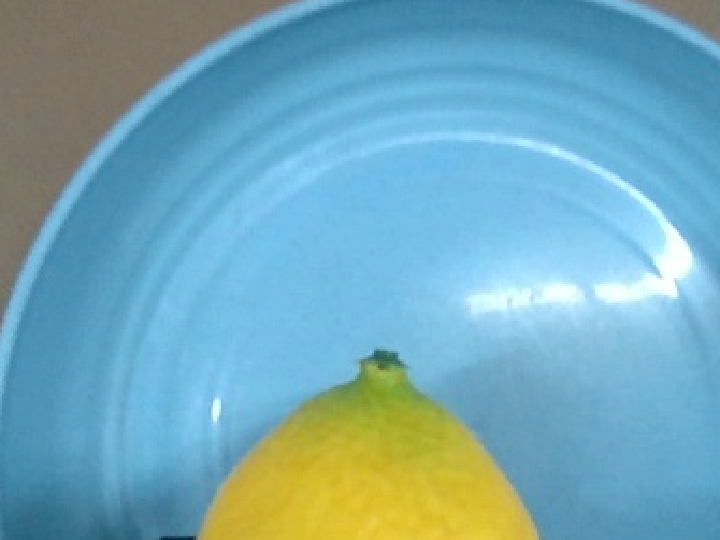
- distance camera to the surface at 415,48: 0.19 metres.
- dist the surface at 297,192 to the surface at 480,145: 0.04 metres.
- measured depth of the surface at 448,310: 0.19 metres.
- lens-to-surface at 297,192 distance: 0.19 metres.
- the surface at 480,145 range from camera: 0.19 metres.
- Euclidean the surface at 121,214–the surface at 415,48: 0.07 metres.
